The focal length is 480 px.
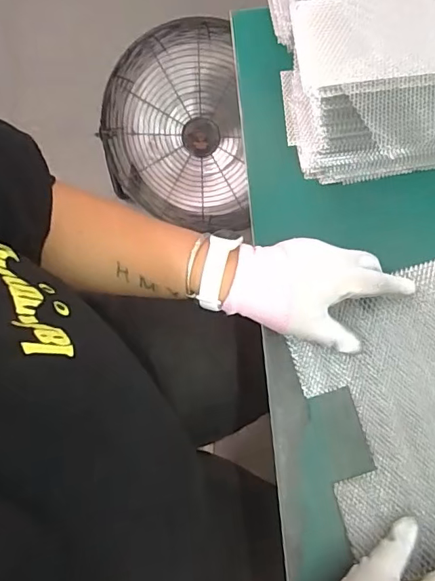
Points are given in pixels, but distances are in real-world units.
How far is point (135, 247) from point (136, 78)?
0.734 metres

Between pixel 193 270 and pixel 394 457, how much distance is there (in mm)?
242

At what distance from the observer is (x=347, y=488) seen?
41.5 cm

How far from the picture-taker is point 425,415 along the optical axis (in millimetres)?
420

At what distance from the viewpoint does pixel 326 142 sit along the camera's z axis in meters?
0.433

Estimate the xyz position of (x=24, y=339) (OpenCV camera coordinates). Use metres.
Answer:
(-0.097, 0.024, 0.269)

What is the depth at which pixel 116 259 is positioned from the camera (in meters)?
0.416

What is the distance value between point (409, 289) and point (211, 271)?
0.578 ft

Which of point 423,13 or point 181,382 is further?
point 181,382

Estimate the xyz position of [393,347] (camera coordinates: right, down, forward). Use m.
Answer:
(0.168, 0.052, 0.434)

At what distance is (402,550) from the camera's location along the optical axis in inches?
14.44

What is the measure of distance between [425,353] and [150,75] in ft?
2.688

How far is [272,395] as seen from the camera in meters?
0.444

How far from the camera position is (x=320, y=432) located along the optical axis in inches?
17.07

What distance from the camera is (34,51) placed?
65.01 inches

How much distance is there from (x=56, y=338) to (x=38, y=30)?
5.514ft

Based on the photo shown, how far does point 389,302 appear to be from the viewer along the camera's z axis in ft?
1.423

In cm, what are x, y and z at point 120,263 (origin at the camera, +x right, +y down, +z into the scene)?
(-7.6, -2.5, 41.5)

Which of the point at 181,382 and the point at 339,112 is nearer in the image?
the point at 339,112

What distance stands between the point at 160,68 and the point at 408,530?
926 millimetres
